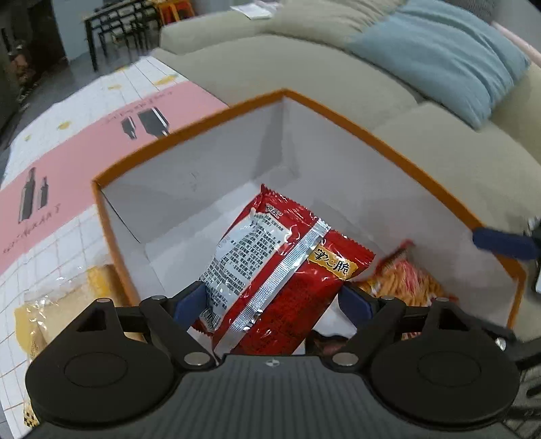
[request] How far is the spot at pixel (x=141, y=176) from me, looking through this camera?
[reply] 191 millimeters.
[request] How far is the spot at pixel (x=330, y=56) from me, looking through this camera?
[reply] 549 millimeters.
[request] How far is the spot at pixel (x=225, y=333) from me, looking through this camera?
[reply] 123 millimeters.
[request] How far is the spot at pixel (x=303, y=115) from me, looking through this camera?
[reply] 232 millimeters.
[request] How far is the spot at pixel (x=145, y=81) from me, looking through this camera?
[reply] 513 millimeters.
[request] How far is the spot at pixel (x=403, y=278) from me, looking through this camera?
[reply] 194 millimeters.
